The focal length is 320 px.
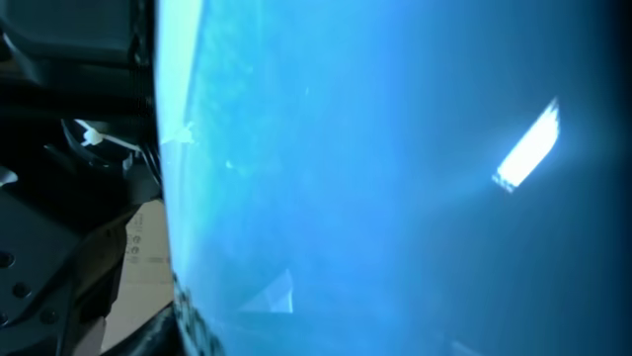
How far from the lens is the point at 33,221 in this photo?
125mm

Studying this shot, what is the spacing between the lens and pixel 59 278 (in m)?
0.129

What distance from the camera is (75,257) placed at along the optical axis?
130 mm

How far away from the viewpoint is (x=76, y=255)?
0.130 metres

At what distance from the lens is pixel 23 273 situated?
12.2cm

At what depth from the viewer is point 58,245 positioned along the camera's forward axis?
127 millimetres

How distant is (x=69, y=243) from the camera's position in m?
0.128

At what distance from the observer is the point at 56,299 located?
0.129 metres
